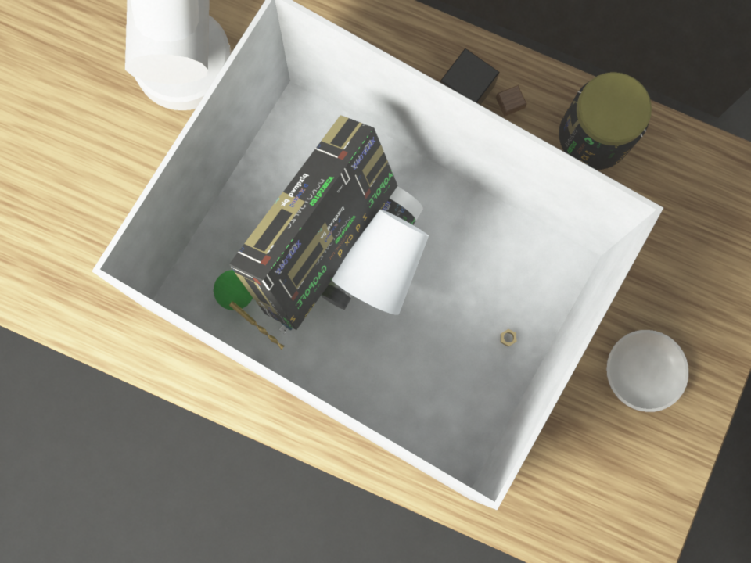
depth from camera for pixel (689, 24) 66.1 in
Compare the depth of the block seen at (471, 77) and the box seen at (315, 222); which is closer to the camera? the box
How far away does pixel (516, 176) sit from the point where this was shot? 41.1 in
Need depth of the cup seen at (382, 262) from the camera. 39.3 in
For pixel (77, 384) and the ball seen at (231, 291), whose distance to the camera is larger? pixel (77, 384)
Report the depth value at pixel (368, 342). 44.0 in
